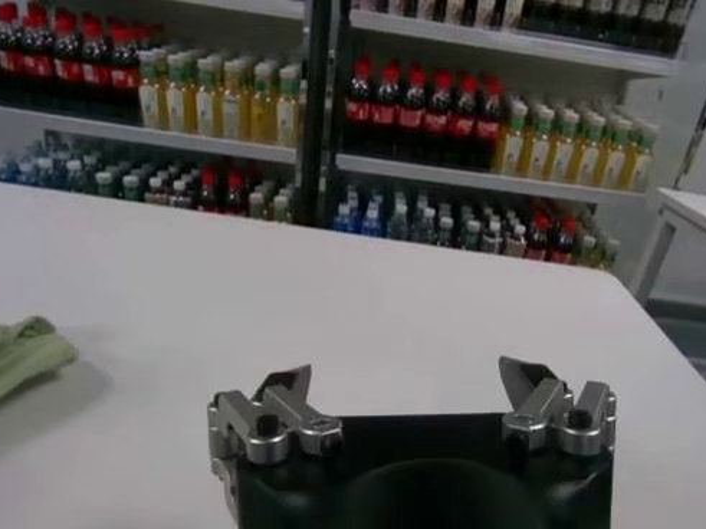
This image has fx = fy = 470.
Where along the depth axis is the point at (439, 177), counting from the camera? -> Around 1.28 meters
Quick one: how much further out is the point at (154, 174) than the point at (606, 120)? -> Around 0.23 meters
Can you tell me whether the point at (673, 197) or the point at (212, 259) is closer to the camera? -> The point at (212, 259)
